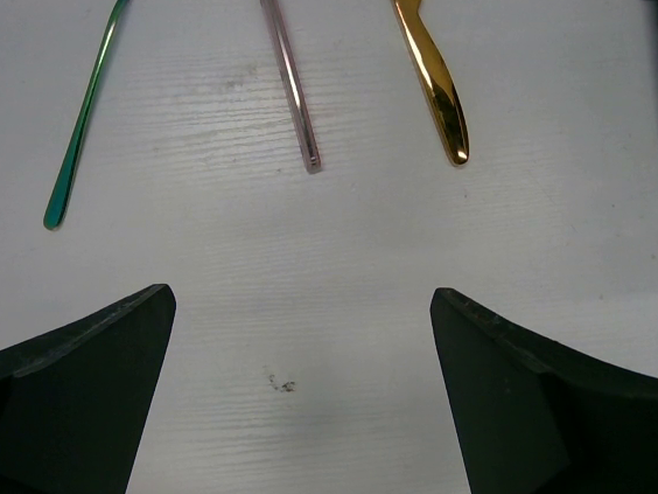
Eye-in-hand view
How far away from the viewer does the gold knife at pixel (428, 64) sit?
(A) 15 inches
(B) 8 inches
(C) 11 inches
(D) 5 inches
C
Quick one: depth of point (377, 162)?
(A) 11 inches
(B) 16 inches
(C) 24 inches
A
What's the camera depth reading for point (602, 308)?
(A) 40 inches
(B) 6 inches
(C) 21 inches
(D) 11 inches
D
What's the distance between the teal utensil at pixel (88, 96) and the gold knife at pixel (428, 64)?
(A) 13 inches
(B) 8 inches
B
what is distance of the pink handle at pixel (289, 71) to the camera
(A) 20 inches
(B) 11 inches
B
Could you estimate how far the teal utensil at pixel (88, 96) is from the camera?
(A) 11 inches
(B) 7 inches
A
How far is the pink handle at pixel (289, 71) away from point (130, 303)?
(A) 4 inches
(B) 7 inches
B
